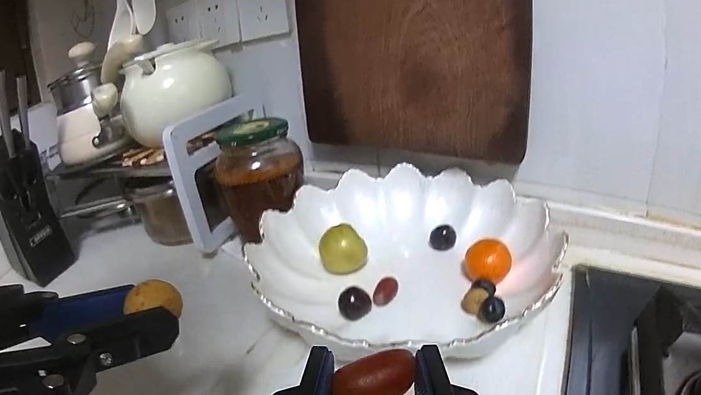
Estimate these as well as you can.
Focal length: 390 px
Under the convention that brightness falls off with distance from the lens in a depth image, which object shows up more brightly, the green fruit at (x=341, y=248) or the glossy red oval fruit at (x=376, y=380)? The glossy red oval fruit.
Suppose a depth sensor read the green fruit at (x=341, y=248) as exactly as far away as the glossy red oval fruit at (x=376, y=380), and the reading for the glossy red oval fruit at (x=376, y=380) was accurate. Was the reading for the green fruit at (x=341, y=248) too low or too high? Too low.
